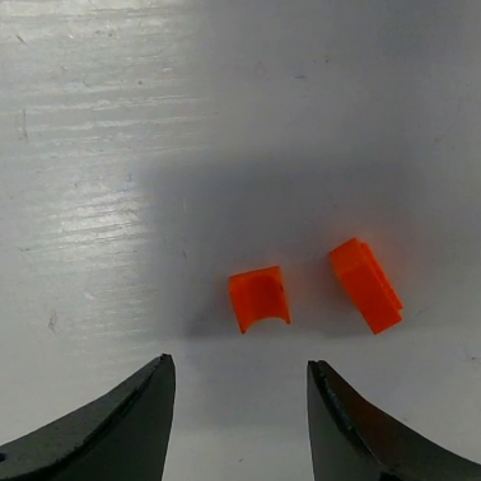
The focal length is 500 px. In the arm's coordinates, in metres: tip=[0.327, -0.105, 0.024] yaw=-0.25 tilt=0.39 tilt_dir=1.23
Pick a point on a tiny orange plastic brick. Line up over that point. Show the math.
Tiny orange plastic brick: at (256, 290)
Where the gripper would land: (239, 334)
Offset right in the image: about 0.006 m
Offset up in the image: about 0.018 m
Image right, in the arm's axes = (cos(yaw), sin(yaw)) = (cos(-0.25), sin(-0.25)) = (0.969, -0.247)
Image up, in the arm's axes = (-sin(yaw), cos(yaw)) = (0.247, 0.969)
Move = offset right * image right + offset up * image up = 0.006 * (0.969, -0.247) + 0.018 * (0.247, 0.969) = (0.010, 0.016) m
New position = tip + move = (0.327, -0.105) + (0.010, 0.016) = (0.337, -0.089) m
Length of the move = sqrt(0.010^2 + 0.016^2) = 0.019 m
Lined up already (within 0.02 m)? 0.019 < 0.02, so yes
